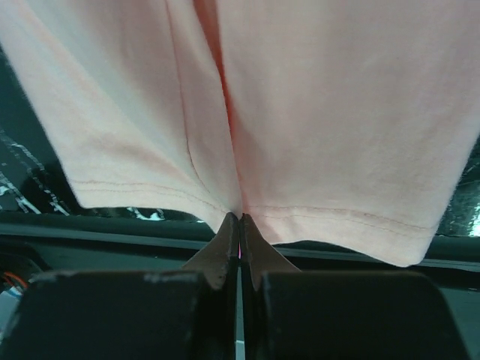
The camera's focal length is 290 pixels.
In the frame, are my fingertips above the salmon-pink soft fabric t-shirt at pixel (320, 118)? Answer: no
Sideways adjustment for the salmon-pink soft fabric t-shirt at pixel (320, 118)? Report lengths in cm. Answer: 3.6 to the right
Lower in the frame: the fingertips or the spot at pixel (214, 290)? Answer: the spot at pixel (214, 290)
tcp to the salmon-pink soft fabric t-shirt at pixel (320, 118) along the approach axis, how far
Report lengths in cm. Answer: 2.4
